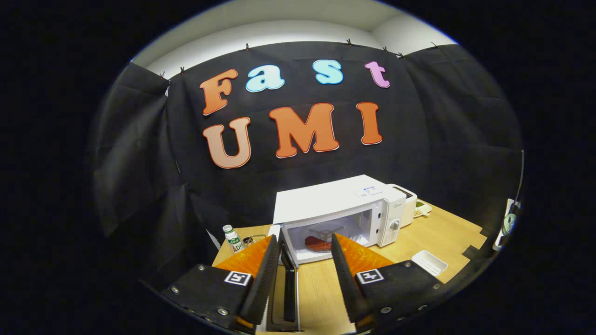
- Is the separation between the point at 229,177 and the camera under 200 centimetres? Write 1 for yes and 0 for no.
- 1
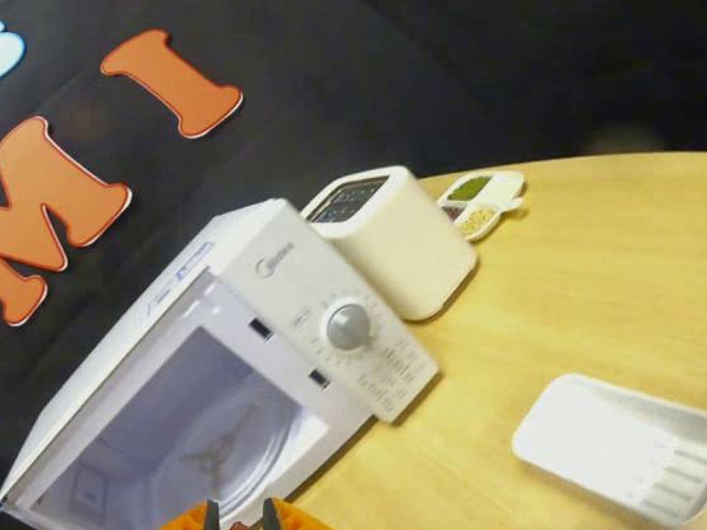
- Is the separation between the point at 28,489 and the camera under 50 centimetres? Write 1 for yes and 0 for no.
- 1
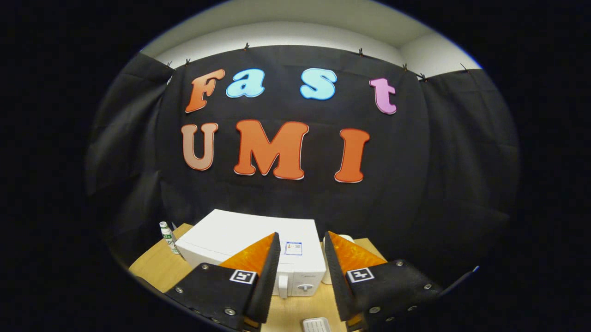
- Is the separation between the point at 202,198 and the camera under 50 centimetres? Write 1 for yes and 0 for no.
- 0
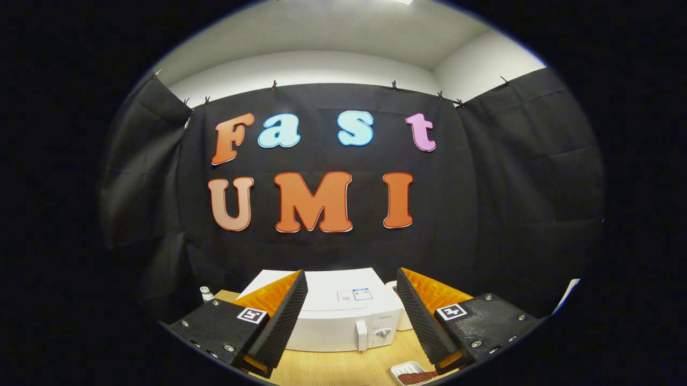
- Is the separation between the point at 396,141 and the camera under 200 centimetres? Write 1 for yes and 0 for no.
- 1
